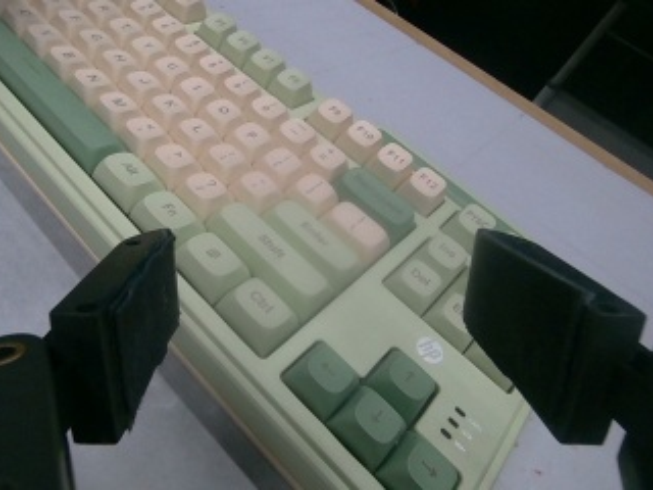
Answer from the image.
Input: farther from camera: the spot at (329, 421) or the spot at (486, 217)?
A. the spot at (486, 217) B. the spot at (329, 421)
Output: A
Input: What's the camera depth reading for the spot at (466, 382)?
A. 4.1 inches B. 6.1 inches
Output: B
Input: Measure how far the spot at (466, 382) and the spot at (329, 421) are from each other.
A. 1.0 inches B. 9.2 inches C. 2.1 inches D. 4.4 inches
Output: C
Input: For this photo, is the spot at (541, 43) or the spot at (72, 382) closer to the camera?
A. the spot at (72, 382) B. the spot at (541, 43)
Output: A
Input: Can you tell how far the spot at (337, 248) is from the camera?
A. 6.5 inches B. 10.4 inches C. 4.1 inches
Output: A
